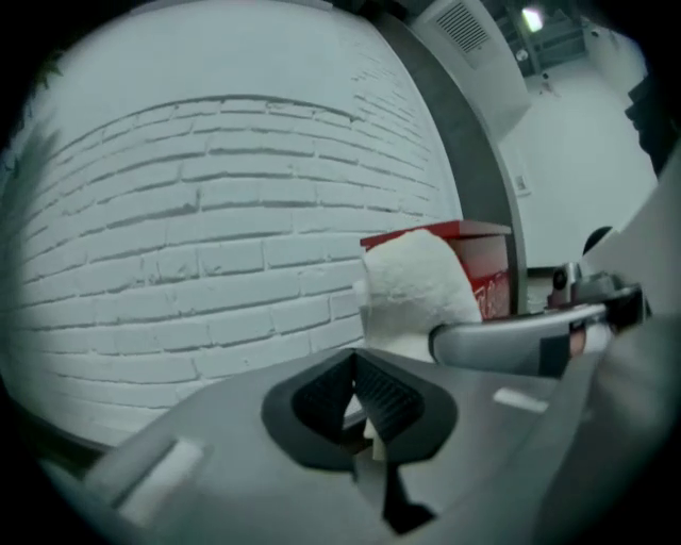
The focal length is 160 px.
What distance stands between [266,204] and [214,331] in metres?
0.26

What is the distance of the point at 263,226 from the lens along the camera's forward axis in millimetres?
281

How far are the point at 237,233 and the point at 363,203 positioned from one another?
293 mm

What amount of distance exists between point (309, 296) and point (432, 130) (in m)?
0.91

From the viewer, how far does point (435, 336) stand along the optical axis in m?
0.08

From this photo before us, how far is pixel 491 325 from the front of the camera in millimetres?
63

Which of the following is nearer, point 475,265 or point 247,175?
point 475,265

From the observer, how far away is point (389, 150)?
1.453ft

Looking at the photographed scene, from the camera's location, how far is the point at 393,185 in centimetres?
43.9

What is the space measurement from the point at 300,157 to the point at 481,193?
657mm

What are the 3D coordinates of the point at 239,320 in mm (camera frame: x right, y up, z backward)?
(-195, -94, -255)

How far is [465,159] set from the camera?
1.630ft

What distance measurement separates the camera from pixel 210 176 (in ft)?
0.75

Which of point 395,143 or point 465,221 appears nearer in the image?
point 465,221

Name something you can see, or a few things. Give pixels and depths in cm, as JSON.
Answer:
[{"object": "white brick wall", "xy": [212, 212], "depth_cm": 23.6}]

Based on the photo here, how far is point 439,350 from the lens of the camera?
79 mm

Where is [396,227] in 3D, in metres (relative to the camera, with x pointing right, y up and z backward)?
(0.142, 0.121, -0.434)

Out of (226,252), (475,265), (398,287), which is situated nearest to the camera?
(398,287)
